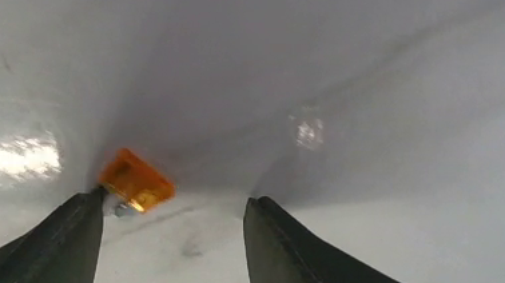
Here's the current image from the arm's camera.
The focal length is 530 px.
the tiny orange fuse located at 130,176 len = 18 millimeters
